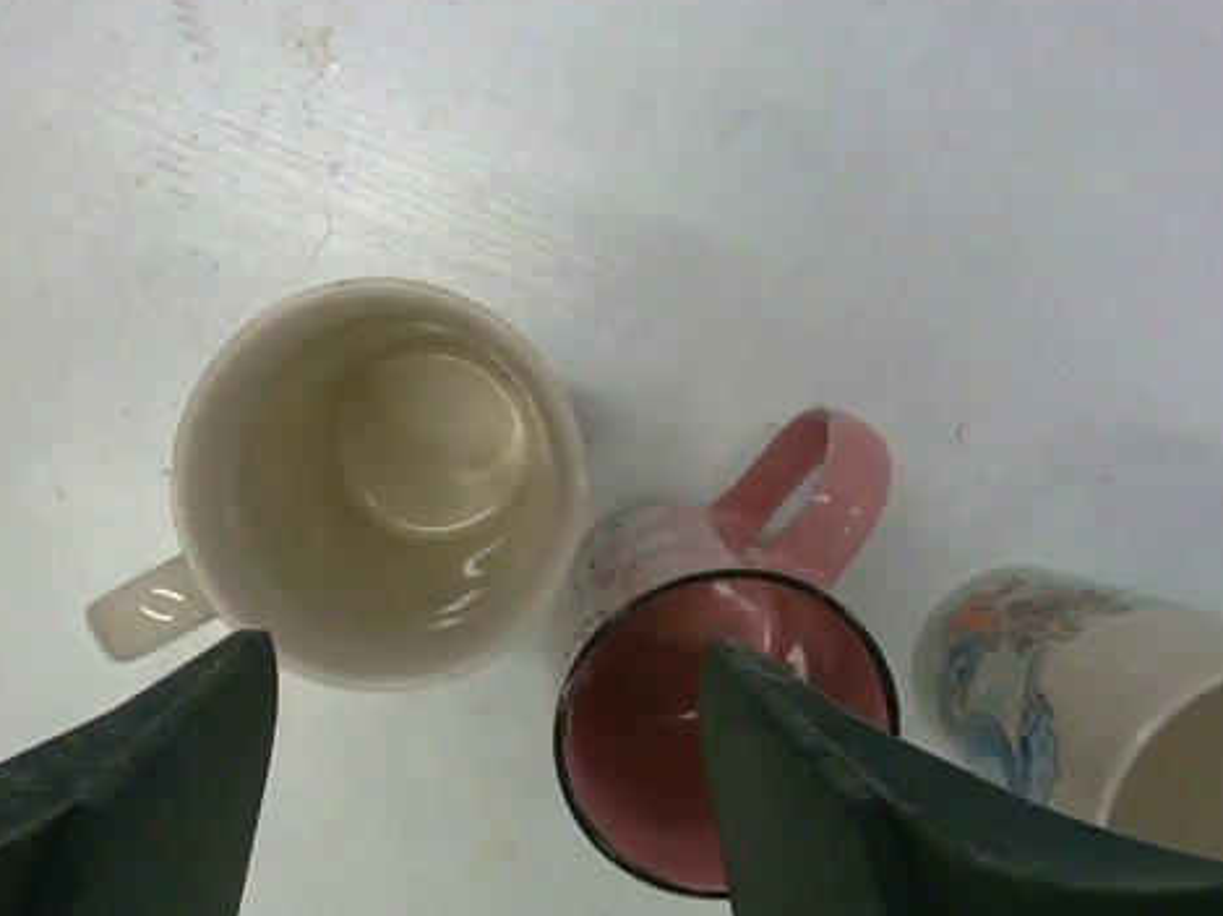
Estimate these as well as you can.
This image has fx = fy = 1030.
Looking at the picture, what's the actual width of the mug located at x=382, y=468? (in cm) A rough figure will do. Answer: Best guess: 9 cm.
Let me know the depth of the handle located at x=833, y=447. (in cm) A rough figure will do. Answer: 26 cm or so.
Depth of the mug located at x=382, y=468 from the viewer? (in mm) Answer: Depth: 352 mm.
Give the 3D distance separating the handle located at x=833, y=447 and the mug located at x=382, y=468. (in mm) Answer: Looks like 157 mm.
